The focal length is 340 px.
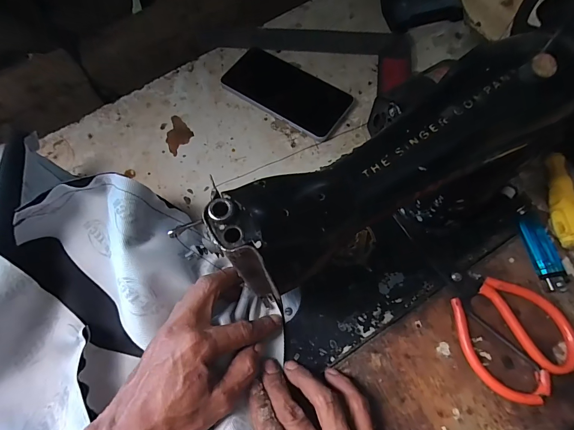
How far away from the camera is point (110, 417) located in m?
0.26

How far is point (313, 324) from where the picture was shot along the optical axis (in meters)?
0.34

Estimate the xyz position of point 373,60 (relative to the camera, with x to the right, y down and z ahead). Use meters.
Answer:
(0.117, -0.210, 0.460)

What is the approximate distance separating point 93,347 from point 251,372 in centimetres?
16.9

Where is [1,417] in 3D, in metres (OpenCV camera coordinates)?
(-0.258, 0.183, 0.307)

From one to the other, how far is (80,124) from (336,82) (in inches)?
13.55

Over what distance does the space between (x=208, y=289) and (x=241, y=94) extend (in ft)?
0.89

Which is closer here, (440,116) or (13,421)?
(440,116)

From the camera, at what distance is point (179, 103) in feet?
1.49

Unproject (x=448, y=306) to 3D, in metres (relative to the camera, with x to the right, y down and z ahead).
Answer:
(0.161, 0.091, 0.338)

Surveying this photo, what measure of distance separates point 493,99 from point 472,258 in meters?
0.20

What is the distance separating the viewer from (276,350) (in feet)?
1.07

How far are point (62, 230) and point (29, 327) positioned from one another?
0.10 m

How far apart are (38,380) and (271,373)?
22.8cm

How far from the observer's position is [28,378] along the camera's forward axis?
1.081 ft

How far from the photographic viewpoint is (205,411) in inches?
10.36

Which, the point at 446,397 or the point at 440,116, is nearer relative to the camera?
the point at 440,116

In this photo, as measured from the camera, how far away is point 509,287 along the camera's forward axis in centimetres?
33.5

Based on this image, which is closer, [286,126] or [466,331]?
[466,331]

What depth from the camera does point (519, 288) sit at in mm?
334

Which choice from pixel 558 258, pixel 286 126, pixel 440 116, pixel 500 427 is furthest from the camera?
pixel 286 126

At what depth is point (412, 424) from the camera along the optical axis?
0.30 m

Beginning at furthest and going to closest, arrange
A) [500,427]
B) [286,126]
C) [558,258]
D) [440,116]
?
[286,126] > [558,258] > [500,427] > [440,116]
